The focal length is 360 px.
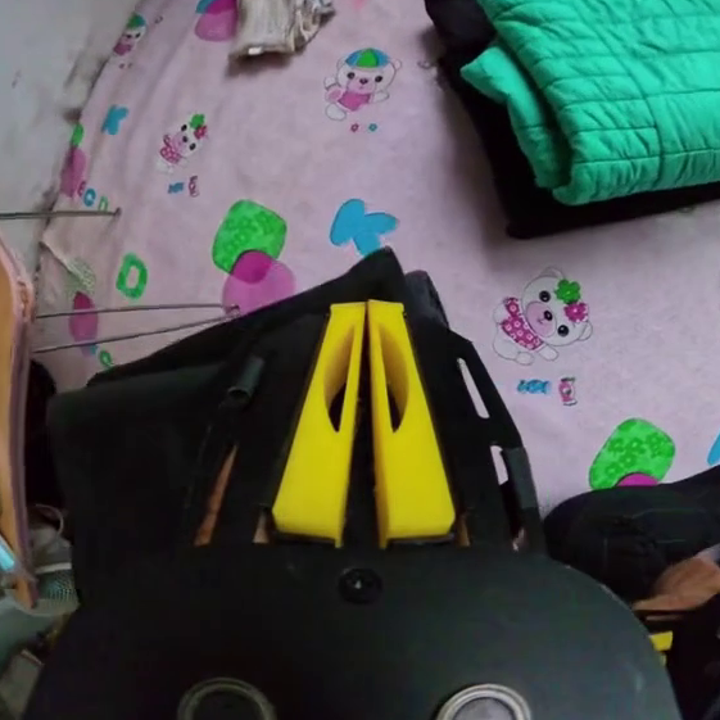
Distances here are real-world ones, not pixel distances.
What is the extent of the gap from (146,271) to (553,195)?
3.010 ft

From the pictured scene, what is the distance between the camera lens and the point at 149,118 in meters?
0.742

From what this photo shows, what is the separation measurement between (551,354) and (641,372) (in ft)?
0.619

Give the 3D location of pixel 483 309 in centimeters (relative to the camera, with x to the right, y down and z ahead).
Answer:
(22.0, -8.6, 61.6)

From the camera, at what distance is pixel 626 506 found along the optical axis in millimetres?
494

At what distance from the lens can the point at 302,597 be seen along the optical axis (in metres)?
0.050

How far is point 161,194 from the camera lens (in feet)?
2.507

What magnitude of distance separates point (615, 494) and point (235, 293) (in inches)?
33.57

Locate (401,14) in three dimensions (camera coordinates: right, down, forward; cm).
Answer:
(9.7, -72.9, 54.0)

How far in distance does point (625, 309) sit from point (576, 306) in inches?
3.88

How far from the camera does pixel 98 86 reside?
76.4 cm

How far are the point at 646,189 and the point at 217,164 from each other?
0.839 metres

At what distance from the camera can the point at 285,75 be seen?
631 mm

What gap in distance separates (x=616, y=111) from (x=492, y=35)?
266 millimetres

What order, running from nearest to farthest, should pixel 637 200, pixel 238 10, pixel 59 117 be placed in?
1. pixel 637 200
2. pixel 238 10
3. pixel 59 117

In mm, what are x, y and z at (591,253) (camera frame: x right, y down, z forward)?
(414, -177, 546)

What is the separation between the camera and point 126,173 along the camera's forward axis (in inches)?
31.10

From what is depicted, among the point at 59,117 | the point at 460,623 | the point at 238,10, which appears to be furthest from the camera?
the point at 59,117

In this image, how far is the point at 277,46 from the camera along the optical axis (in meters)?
0.584

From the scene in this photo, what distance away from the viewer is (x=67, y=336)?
0.953 metres

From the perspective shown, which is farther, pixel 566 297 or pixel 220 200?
pixel 220 200

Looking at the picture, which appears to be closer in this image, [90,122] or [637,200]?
[637,200]

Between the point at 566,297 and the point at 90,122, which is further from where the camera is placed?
the point at 90,122
